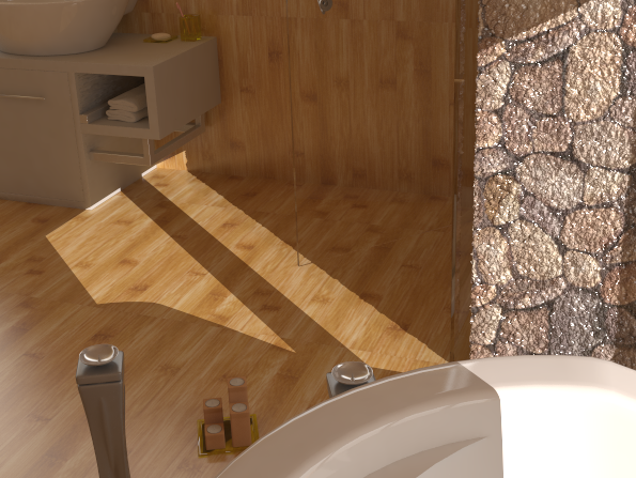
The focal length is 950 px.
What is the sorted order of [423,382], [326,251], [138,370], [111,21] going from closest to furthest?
[423,382] < [138,370] < [326,251] < [111,21]

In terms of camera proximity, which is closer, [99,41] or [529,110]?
[529,110]

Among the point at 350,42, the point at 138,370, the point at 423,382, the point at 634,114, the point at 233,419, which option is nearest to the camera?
the point at 423,382

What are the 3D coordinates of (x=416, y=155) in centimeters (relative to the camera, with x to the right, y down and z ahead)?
(32, -27, 308)

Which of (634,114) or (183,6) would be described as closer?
(634,114)

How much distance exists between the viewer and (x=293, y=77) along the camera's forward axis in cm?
275

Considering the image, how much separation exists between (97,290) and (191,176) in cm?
102

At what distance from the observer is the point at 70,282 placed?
3.00m

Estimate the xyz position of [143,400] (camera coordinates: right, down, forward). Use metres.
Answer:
(-0.43, 0.40, 2.38)

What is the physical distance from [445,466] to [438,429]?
0.05 m

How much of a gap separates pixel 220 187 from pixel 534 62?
1929mm

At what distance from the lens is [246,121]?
3747 millimetres

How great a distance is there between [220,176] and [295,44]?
1.22 m

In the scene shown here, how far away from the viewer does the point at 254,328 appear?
2691mm

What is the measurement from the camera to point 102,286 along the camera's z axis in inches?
117

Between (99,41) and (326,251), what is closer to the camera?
(326,251)

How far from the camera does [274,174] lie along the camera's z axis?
380 cm

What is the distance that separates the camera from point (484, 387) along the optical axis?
113cm

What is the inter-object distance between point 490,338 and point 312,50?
1.00m

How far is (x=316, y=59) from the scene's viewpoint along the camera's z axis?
2770 millimetres

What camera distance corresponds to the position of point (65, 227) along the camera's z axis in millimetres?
3419

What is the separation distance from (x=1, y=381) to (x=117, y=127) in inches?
46.6

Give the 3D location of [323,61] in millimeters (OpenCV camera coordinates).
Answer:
(16, -526, 2783)
